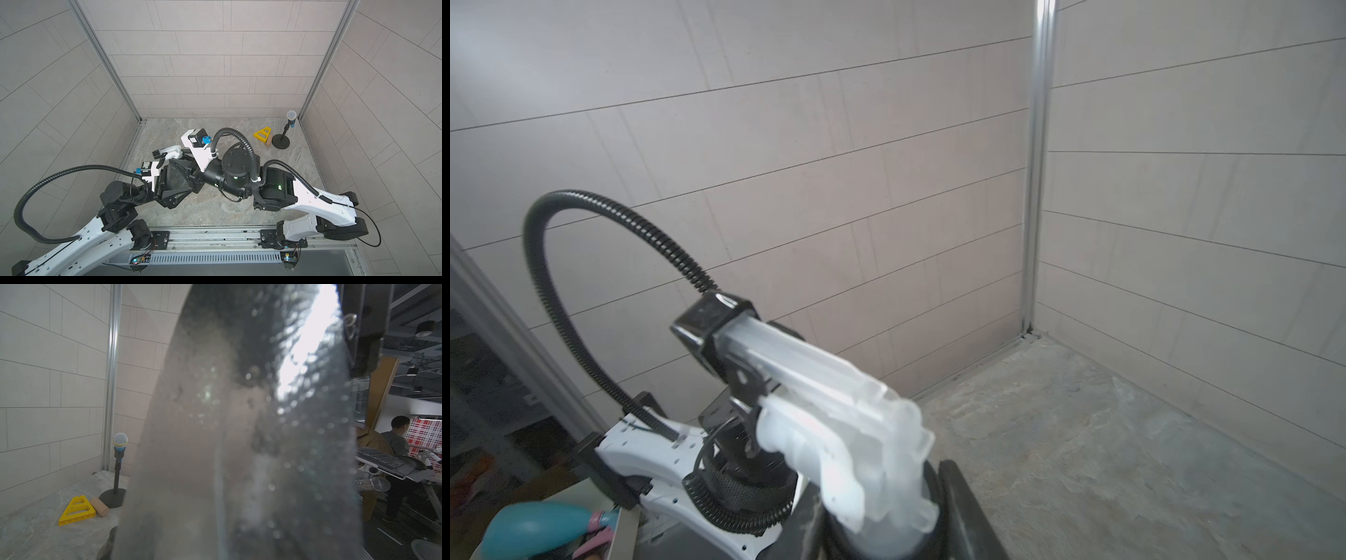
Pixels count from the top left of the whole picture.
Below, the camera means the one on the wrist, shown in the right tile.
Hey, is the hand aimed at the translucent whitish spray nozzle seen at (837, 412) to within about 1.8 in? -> yes
